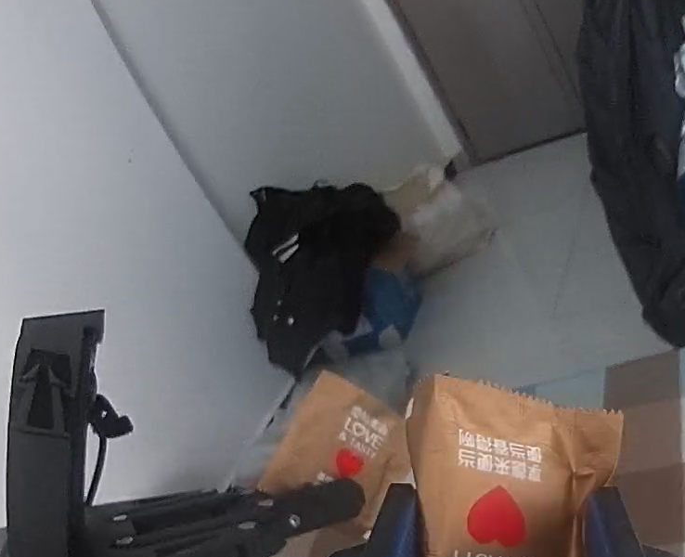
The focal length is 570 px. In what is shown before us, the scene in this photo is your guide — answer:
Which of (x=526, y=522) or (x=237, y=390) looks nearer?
(x=526, y=522)

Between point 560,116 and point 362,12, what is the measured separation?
103.6cm

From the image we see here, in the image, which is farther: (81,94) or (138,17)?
(138,17)

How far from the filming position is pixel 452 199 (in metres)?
1.82

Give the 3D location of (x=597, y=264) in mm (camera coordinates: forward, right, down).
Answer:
(1393, 660, -47)

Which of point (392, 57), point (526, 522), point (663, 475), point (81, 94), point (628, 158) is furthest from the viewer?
point (392, 57)

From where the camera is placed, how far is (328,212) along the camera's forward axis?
1.53 metres

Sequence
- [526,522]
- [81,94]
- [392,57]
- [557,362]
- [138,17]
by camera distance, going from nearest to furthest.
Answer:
[526,522]
[557,362]
[81,94]
[138,17]
[392,57]

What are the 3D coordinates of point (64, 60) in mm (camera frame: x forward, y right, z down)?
(1290, -753, -566)

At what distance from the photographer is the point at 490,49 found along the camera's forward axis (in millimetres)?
2415

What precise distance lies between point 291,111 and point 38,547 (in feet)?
6.29

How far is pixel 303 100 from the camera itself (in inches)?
79.07

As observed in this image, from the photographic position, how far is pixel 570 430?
0.11m

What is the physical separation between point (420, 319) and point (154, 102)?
1.01 m

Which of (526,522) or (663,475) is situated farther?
(663,475)

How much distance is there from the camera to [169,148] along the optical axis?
1.50 metres

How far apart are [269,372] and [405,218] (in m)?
0.63

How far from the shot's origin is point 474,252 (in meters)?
1.87

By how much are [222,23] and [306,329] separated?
1.11 metres

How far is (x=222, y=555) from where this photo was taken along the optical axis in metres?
0.18

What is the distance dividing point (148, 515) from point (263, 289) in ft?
4.29

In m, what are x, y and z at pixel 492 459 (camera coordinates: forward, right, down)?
(0.108, 0.029, 0.036)

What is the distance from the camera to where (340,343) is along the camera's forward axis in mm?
1716
